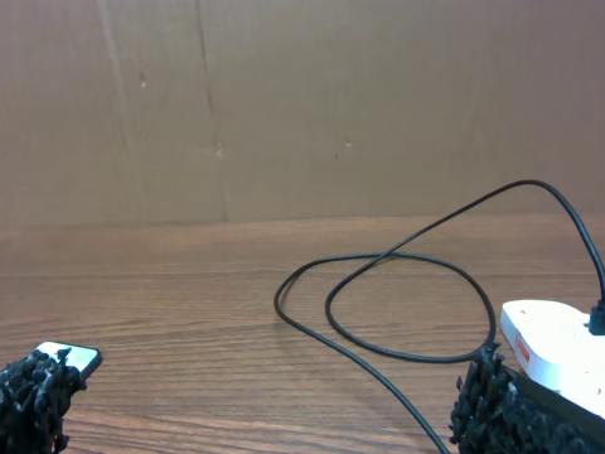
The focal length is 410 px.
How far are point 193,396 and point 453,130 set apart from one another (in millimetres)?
455

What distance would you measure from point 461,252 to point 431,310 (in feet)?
0.414

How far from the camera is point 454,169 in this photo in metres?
0.579

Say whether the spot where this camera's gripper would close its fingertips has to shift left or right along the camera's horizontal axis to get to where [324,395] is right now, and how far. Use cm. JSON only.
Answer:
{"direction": "right", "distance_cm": 2.5}

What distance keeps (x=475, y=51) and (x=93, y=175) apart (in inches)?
22.66

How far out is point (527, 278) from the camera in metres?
0.446

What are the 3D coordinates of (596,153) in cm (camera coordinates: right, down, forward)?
(37.9, -9.6, 55.9)

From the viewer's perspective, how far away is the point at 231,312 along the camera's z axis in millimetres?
425

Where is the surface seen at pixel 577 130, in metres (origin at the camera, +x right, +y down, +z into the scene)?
(0.350, -0.123, 0.549)

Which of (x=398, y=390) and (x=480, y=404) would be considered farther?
(x=398, y=390)

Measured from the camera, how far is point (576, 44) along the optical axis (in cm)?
50.9

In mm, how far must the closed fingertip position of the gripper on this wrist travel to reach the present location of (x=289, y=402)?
245

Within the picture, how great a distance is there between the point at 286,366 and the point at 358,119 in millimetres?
350

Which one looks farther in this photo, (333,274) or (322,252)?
(322,252)

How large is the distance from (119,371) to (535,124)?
1.862 feet

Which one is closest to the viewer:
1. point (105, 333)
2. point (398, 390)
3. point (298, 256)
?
point (398, 390)

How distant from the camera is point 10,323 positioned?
437mm

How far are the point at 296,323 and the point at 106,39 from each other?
469 mm

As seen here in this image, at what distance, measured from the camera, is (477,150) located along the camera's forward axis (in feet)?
1.861

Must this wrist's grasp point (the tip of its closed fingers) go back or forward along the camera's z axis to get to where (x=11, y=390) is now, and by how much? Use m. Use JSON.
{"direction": "back", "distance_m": 0.025}

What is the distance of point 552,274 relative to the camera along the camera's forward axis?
17.71 inches

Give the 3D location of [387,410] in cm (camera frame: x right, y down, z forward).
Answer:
(6.2, 13.4, 30.5)

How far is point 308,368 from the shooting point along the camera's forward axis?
0.347m

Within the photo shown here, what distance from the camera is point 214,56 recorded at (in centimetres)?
54.3

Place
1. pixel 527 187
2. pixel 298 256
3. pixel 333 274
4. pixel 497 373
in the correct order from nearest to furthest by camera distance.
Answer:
pixel 497 373 < pixel 333 274 < pixel 298 256 < pixel 527 187

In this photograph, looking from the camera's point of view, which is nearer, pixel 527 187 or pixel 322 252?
pixel 322 252

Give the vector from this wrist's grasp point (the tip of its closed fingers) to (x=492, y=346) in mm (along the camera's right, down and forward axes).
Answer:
(155, 59, 236)
